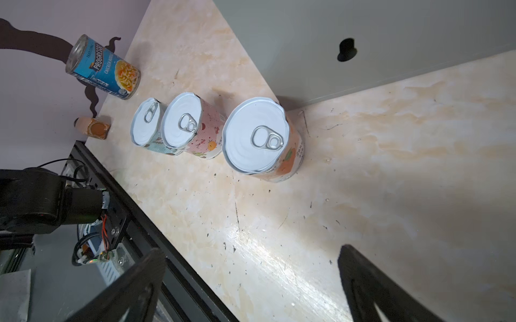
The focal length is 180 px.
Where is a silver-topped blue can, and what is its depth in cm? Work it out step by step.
Location: (94, 64)
Edge pixels: (94, 86), (112, 53)
Span in the image = √((112 - 94)² + (86 - 53)²) = 38 px
Physical span ≈ 7.9 cm
Distance from the camera = focal length × physical span / span in the image = 180 × 7.9 / 38 = 37.4 cm
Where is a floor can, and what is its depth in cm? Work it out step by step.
Location: (264, 148)
Edge pixels: (229, 163), (292, 123)
Span in the image = √((292 - 229)² + (163 - 123)²) = 75 px
Physical span ≈ 7.3 cm
Distance from the camera = focal length × physical span / span in the image = 180 × 7.3 / 75 = 17.5 cm
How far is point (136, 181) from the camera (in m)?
0.358
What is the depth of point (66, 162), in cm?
55.0
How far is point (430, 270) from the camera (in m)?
0.142
